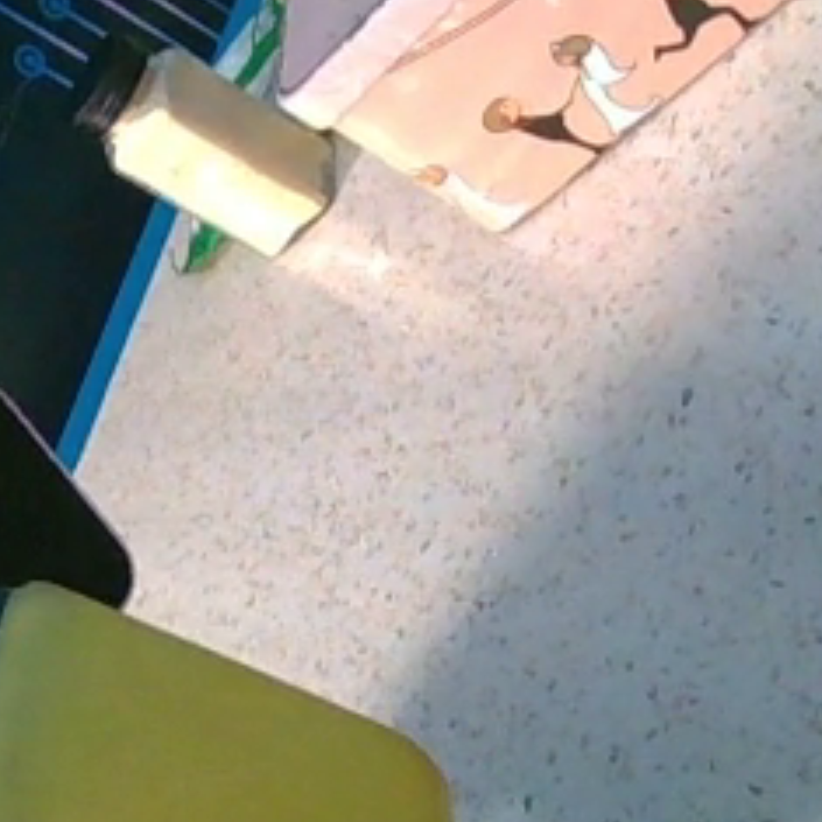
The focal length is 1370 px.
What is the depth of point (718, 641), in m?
0.295
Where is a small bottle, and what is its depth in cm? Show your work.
Location: (204, 145)
Edges: (92, 77), (321, 212)
Span in the image = √((321 − 92)² + (212 − 77)²) = 266 px
True span ≈ 10.6 cm
Distance from the camera = focal length × true span / span in the image = 1370 × 10.6 / 266 = 54.6 cm
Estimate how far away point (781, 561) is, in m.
0.289
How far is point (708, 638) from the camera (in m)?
0.297
